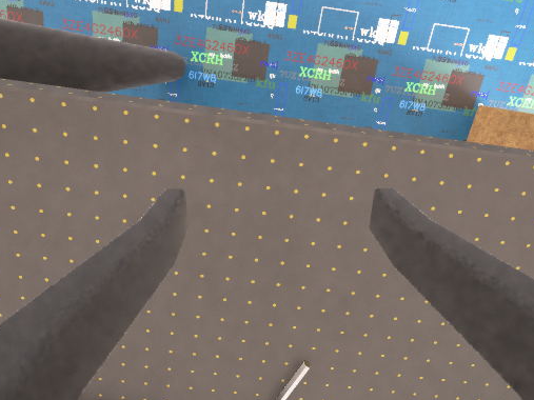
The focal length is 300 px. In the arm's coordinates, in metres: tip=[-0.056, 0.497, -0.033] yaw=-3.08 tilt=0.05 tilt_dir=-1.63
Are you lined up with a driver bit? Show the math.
Driver bit: at (290, 386)
Where the gripper would land: (272, 173)
Error right in the picture ≈ 0.016 m
Error up in the picture ≈ -0.167 m
Picture right, in the arm's axes = (cos(yaw), sin(yaw)) = (cos(-3.08), sin(-3.08)) = (-0.998, -0.062)
Picture up, in the arm's axes = (-sin(yaw), cos(yaw)) = (0.062, -0.998)
Move = error right * picture right + error up * picture up = 0.016 * (-0.998, -0.062) + (-0.167) * (0.062, -0.998) = (-0.026, 0.166) m
New position = tip + move = (-0.056, 0.497) + (-0.026, 0.166) = (-0.082, 0.663) m
Length of the move = sqrt((-0.026)^2 + 0.166^2) = 0.168 m
Lined up (within 0.02 m)? 0.168 >= 0.02, so no
